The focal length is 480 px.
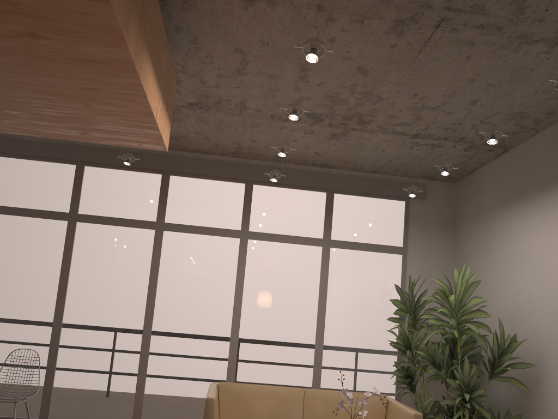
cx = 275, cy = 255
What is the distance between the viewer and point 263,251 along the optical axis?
19.2 ft

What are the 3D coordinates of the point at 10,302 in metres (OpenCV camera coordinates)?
(-3.04, 0.53, 5.52)

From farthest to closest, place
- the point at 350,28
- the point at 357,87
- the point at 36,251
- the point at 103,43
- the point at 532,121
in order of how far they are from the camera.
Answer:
the point at 36,251, the point at 532,121, the point at 357,87, the point at 350,28, the point at 103,43

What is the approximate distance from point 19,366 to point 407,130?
493 cm

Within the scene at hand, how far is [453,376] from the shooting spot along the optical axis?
15.3ft

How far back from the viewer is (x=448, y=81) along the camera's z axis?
3.75 m

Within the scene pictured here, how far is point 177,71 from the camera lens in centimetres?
396

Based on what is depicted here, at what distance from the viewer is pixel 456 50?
334cm

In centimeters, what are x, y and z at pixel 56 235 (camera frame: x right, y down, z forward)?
(-257, -24, 566)

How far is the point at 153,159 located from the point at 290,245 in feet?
6.45

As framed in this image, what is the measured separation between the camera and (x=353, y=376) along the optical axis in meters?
5.77

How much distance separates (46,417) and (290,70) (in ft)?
14.8

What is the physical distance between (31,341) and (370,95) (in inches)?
178

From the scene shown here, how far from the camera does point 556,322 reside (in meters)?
4.03

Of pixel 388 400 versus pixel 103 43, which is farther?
pixel 388 400

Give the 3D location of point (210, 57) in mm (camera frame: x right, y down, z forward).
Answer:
(-498, -1531, 3700)

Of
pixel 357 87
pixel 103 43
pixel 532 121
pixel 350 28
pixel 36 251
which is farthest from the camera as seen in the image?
pixel 36 251

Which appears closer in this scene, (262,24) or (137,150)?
(262,24)

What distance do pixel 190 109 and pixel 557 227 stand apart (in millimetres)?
3500

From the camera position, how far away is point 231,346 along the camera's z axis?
5680mm

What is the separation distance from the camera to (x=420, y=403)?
16.2ft

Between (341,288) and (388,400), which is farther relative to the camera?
(341,288)

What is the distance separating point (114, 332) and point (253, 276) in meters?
1.74
